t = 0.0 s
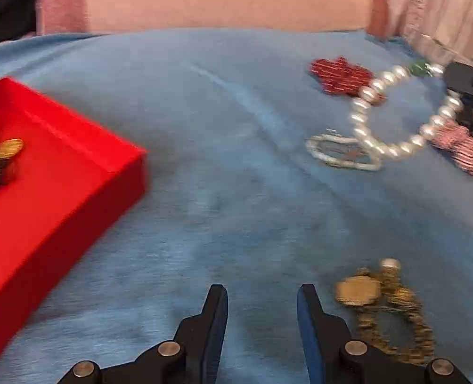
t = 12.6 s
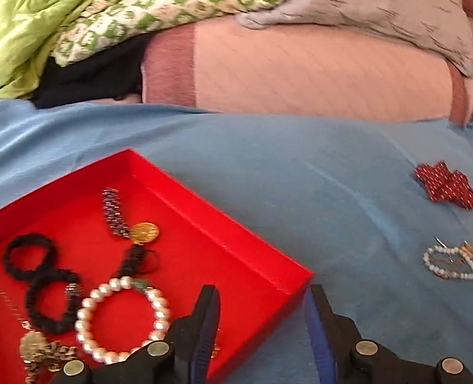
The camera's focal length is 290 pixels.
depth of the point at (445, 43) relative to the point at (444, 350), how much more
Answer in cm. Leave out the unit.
36.9
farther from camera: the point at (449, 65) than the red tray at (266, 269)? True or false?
True
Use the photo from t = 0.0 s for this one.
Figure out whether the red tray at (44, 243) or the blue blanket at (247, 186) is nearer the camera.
red tray
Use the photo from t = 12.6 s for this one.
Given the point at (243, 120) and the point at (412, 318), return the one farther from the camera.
point at (243, 120)
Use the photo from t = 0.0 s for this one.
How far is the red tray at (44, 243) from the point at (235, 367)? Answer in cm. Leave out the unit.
10.9
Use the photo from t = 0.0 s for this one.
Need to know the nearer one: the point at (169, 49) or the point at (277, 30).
point at (169, 49)
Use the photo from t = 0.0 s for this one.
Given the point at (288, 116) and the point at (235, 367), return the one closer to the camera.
point at (235, 367)
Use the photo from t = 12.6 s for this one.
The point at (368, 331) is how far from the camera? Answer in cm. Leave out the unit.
17.8
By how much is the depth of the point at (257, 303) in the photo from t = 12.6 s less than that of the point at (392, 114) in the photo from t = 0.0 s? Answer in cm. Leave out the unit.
13.5
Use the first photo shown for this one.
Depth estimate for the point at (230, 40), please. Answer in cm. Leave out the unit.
40.8
